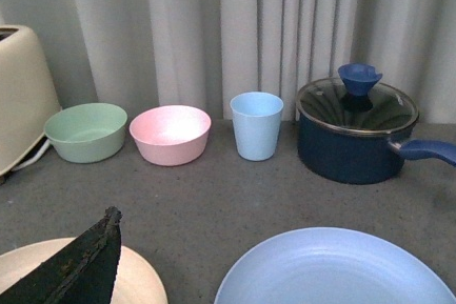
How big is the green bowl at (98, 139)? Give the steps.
Actual span: about 11.1 cm
Opposite edges: (45, 133), (124, 133)
Apparent span = 124 - 45 = 79 px
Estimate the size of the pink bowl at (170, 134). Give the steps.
Actual span: about 11.2 cm
Opposite edges: (132, 135), (207, 135)
Apparent span = 207 - 132 = 75 px
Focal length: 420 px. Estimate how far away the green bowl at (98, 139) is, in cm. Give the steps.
Depth = focal length * actual span / apparent span = 420 * 11.1 / 79 = 59.0 cm
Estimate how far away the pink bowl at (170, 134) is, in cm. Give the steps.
Depth = focal length * actual span / apparent span = 420 * 11.2 / 75 = 62.7 cm
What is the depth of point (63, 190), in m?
0.556
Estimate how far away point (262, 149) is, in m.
0.612
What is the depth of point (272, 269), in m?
0.427
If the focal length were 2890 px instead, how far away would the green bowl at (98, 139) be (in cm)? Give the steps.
Depth = focal length * actual span / apparent span = 2890 * 11.1 / 79 = 406.1 cm
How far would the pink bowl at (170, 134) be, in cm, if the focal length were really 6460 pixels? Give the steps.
Depth = focal length * actual span / apparent span = 6460 * 11.2 / 75 = 964.7 cm
